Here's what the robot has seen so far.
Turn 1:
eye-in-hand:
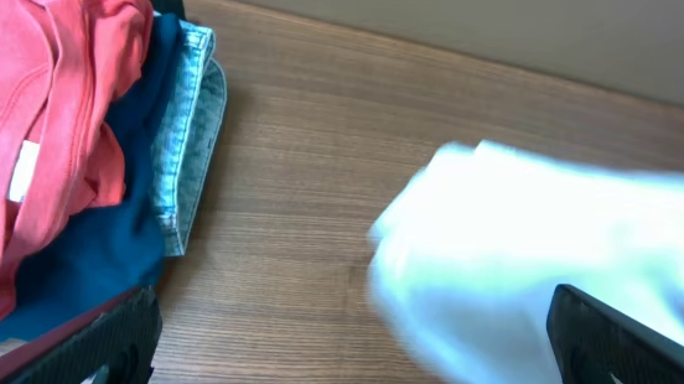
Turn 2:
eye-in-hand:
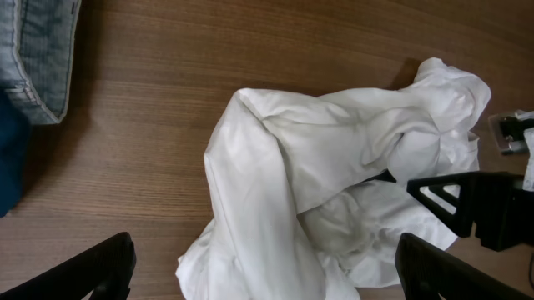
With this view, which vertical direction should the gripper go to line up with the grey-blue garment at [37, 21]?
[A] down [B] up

[B] up

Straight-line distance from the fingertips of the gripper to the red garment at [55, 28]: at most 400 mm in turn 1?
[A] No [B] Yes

[B] Yes

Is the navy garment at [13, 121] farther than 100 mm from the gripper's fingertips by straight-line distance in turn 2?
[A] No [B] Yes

[B] Yes

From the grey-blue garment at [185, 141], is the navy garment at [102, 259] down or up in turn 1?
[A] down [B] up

[A] down

